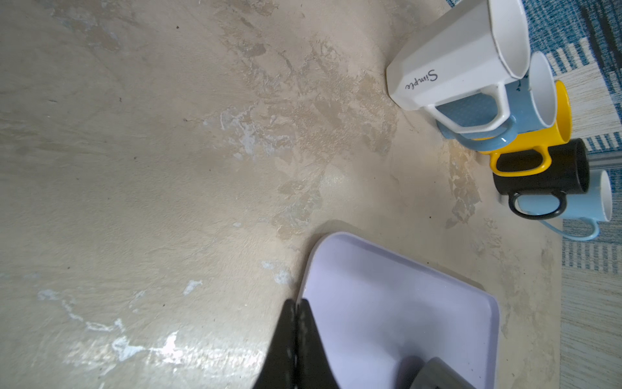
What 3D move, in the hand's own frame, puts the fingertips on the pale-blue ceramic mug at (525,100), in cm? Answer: 23.6 cm to the right, 6.2 cm up, 17.8 cm forward
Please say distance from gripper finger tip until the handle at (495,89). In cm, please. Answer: 24.2 cm
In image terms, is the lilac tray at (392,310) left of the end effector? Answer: no
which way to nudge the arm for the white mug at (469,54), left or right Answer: right
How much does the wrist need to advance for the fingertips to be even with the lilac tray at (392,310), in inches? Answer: 4.0 in
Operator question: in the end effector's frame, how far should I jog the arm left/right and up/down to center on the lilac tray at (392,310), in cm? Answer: 10.5 cm to the right, 14.1 cm down
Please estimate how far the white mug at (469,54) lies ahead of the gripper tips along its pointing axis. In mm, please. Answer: 152 mm
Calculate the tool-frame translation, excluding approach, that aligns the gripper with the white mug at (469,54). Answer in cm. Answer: 14.5 cm to the right, 10.0 cm up
